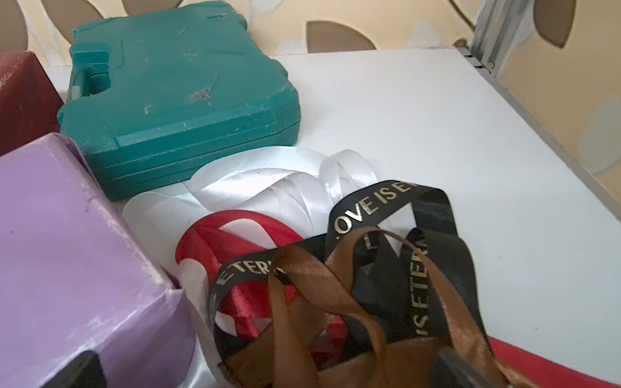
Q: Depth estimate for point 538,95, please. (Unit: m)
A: 0.396 m
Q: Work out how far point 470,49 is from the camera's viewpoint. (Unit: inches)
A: 18.7 in
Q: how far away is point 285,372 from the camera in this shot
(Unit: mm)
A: 141 mm
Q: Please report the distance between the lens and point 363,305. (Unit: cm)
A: 17.3 cm
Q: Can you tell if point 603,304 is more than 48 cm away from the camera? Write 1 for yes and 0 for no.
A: 0
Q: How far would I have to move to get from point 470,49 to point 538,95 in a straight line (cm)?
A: 11.9 cm
